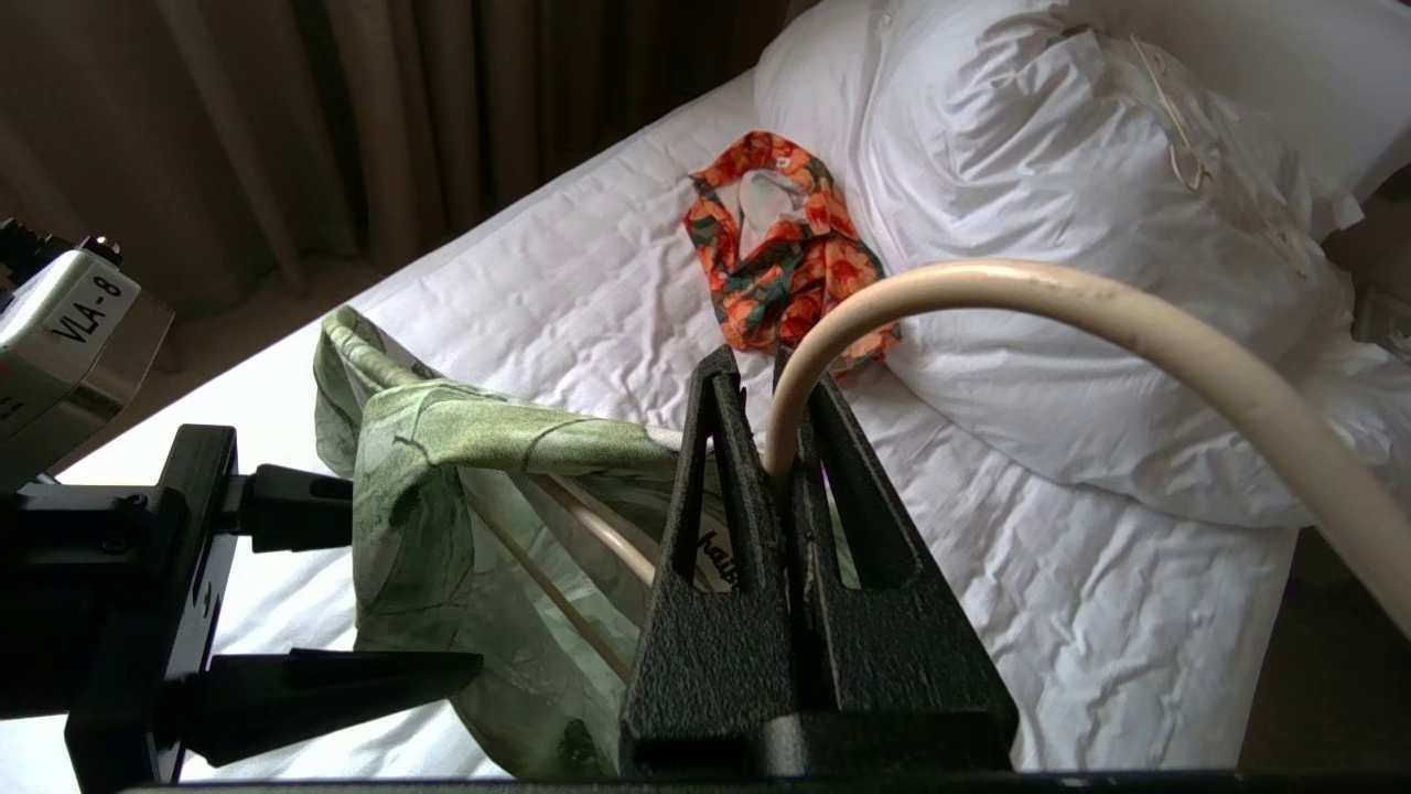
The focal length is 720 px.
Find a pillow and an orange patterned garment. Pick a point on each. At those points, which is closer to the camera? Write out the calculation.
Pillow: at (1058, 221), depth ≈ 84.9 cm
Orange patterned garment: at (787, 254), depth ≈ 96.6 cm
Depths: 84.9 < 96.6
Closer: pillow
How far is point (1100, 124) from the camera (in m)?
0.875
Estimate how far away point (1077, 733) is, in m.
0.764
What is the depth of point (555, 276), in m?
1.004
